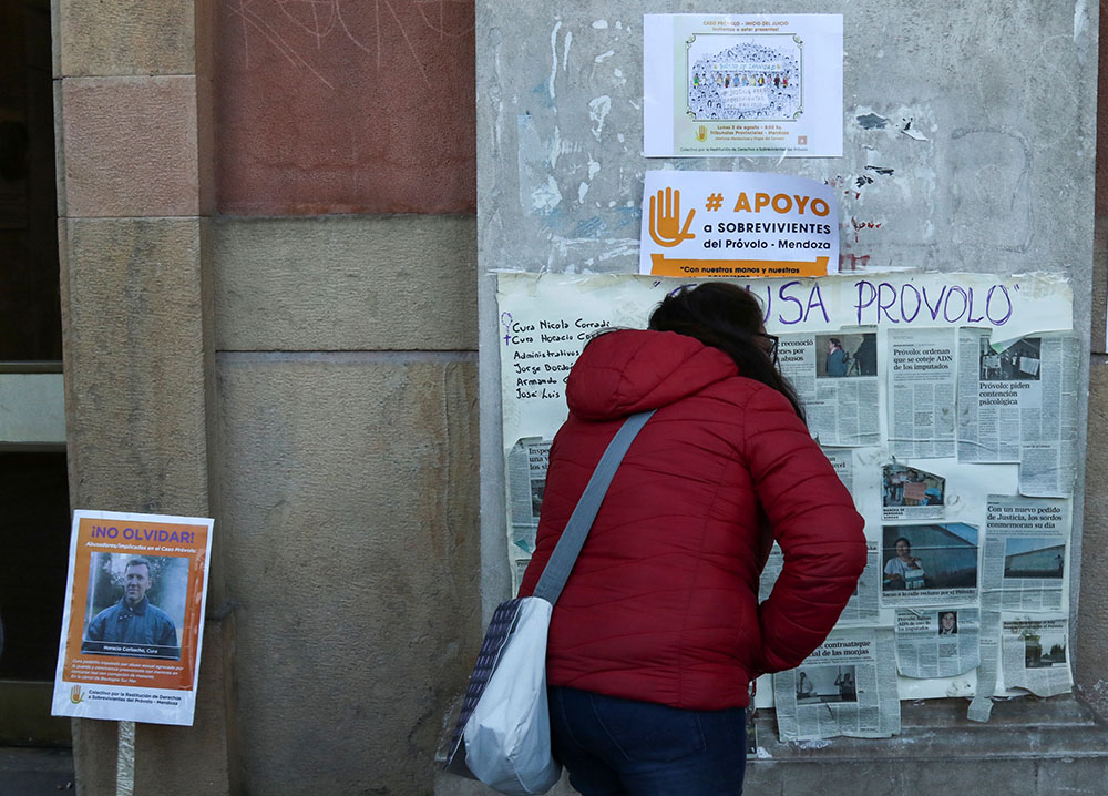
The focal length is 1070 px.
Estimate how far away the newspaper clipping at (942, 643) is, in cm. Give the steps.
Edges: (895, 643), (978, 643)
True size ~ 26.2 cm
Size in the image = 978 - 895 = 83 px
Distance = focal length * true size / size in the image = 1070 * 26.2 / 83 = 337.8 cm
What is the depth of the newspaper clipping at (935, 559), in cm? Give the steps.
Edges: (883, 564), (978, 564)
True size ~ 29.8 cm
Size in the image = 978 - 883 = 95 px
Distance = focal length * true size / size in the image = 1070 * 29.8 / 95 = 335.6 cm
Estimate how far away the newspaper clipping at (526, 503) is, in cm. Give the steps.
Edges: (533, 436), (515, 546)
True size ~ 34.7 cm
Size in the image = sqrt((533 - 515)**2 + (546 - 436)**2) = 111 px
Distance = focal length * true size / size in the image = 1070 * 34.7 / 111 = 334.5 cm
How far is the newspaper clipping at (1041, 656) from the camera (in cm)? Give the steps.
Edges: (1037, 617), (1038, 696)
True size ~ 24.8 cm
Size in the image = sqrt((1038 - 1037)**2 + (696 - 617)**2) = 79 px
Distance = focal length * true size / size in the image = 1070 * 24.8 / 79 = 335.9 cm
